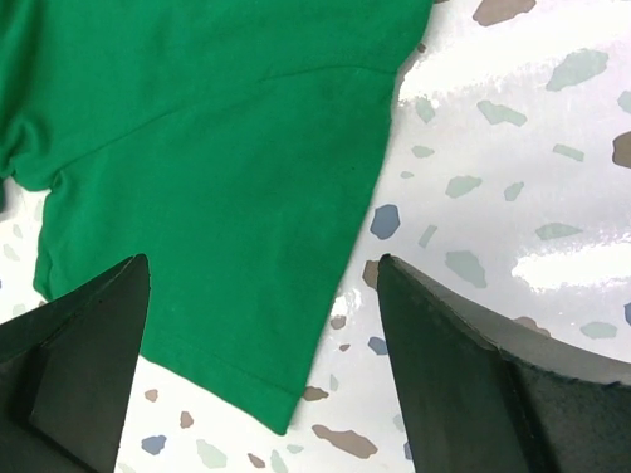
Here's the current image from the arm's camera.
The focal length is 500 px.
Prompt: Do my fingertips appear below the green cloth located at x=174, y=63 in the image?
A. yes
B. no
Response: A.

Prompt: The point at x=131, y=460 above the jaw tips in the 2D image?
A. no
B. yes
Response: A.

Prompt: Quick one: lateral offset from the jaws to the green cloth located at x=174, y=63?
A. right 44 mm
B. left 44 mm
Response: B.

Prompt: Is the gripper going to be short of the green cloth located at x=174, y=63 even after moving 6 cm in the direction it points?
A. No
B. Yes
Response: B.

